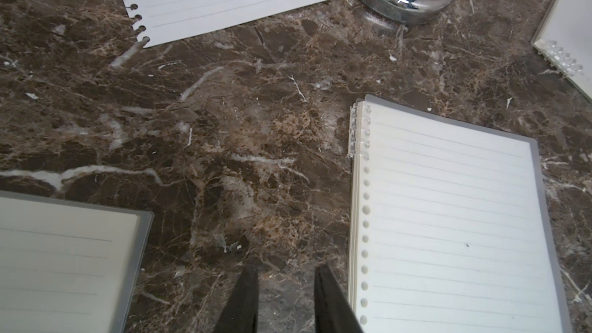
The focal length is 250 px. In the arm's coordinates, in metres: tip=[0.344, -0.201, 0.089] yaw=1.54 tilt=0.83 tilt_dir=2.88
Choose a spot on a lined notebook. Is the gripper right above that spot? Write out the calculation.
Lined notebook: pixel (456, 292)
Spot straight below the gripper: (257, 259)
Error right in the image: about 0.152 m
Error up in the image: about -0.026 m
Image right, in the arm's axes = (cos(yaw), sin(yaw)) = (cos(1.54), sin(1.54)) = (0.031, 1.000)
Image up, in the arm's axes = (-sin(yaw), cos(yaw)) = (-1.000, 0.031)
Move = error right * image right + error up * image up = 0.152 * (0.031, 1.000) + (-0.026) * (-1.000, 0.031) = (0.031, 0.151) m
New position = tip + move = (0.344, -0.201) + (0.031, 0.151) = (0.375, -0.050) m
Length of the move = sqrt(0.031^2 + 0.151^2) = 0.154 m
Lined up (within 0.02 m)? 0.154 >= 0.02, so no
